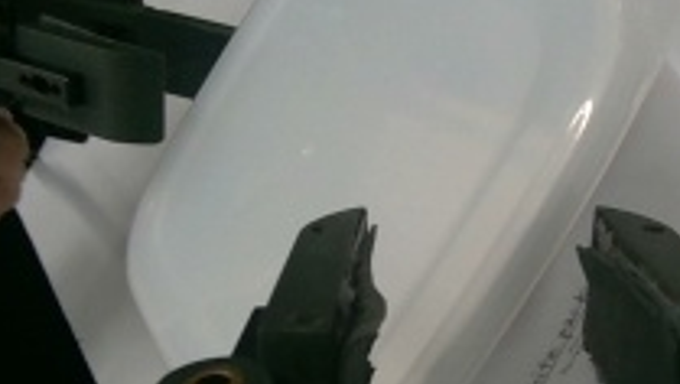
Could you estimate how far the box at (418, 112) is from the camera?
5.0 in.
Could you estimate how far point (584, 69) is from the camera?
4.1 in.
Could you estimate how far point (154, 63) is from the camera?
7.3 in.
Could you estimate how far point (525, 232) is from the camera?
4.0 in.
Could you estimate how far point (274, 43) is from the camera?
7.0 in.
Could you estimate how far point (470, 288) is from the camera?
4.1 in.
